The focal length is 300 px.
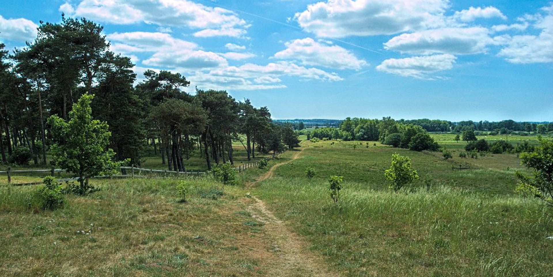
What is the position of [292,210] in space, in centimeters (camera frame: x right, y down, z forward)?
(75, 341, 1407)

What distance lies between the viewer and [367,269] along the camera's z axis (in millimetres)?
7035

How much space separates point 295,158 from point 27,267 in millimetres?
74456

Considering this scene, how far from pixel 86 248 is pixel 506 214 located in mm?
13413

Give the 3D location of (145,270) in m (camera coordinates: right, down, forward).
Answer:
(-2.84, 2.86, 6.41)

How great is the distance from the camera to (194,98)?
135 feet

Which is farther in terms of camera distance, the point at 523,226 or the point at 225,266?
the point at 523,226

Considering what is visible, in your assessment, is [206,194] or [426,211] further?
[206,194]

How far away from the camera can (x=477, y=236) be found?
8562 millimetres

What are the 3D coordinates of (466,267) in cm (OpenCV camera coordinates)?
(426, 289, 663)

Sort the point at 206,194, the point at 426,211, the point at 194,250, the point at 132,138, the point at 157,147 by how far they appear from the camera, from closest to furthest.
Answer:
1. the point at 194,250
2. the point at 426,211
3. the point at 206,194
4. the point at 132,138
5. the point at 157,147

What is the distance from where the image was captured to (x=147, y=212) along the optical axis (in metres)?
11.8

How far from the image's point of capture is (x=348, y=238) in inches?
367

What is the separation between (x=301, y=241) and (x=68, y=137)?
1060 centimetres

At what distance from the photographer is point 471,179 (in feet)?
162

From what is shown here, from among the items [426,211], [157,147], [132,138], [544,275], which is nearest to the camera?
[544,275]

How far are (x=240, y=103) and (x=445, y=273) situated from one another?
6430cm

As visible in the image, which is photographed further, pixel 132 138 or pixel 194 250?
pixel 132 138

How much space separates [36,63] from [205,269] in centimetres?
2935

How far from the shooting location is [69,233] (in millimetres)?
8406

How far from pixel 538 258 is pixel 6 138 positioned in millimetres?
58100

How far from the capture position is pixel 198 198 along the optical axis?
632 inches

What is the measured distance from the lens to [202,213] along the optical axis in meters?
12.5
